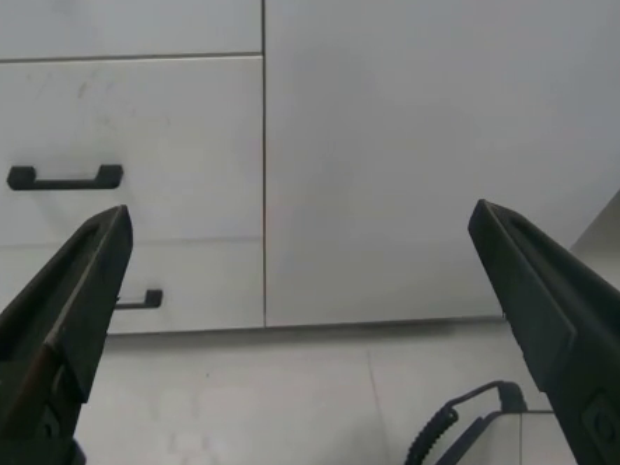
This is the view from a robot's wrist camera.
Operator: How far away from the viewer does the drawers at pixel (63, 178) sit, in centimeters? Return JSON.
Robot: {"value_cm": 41.6}
Operator: What's the depth to the surface at (517, 241), in centimeters? Return JSON.
Robot: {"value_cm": 11.3}
Operator: The surface at (265, 179) or the surface at (214, 265), farther from camera? Return JSON.
Robot: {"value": "surface at (214, 265)"}
Operator: What distance separates the surface at (582, 377) from the camera, in centimeters? Return JSON.
Robot: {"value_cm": 8.8}
